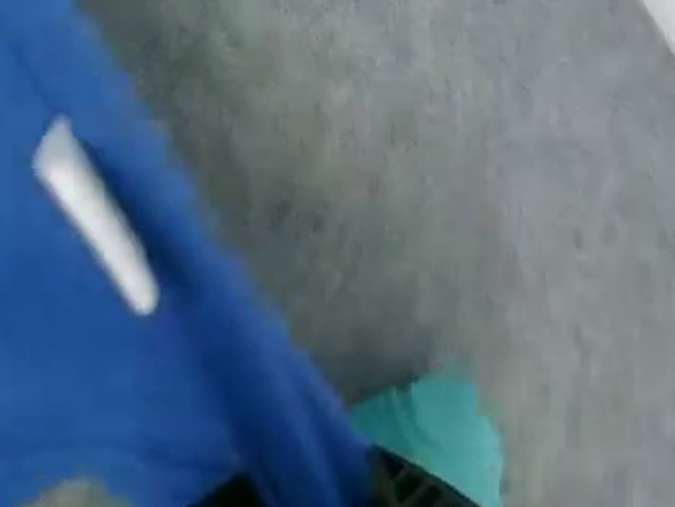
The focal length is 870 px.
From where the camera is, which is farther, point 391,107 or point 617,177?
point 617,177

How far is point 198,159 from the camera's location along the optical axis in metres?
0.289

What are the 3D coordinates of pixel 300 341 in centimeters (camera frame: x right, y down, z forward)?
(-1.3, 3.1, 31.0)

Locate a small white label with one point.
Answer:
(97, 215)

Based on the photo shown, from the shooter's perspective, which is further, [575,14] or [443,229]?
[575,14]

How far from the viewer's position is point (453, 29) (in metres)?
0.347

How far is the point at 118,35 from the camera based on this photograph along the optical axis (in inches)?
10.88

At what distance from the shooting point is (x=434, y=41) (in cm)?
34.1

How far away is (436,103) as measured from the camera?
0.342 m

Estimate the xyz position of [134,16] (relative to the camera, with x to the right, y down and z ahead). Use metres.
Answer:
(-0.062, -0.073, 0.279)

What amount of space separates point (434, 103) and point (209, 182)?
0.100m

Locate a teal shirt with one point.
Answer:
(432,430)

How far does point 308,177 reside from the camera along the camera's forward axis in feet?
1.020

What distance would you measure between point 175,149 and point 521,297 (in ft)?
0.531

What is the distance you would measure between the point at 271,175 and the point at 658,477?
256 mm

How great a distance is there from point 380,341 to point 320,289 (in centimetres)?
3.4

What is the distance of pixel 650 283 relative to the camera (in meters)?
0.414

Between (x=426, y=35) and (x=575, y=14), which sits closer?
(x=426, y=35)

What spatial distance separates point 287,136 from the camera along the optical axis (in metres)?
0.307
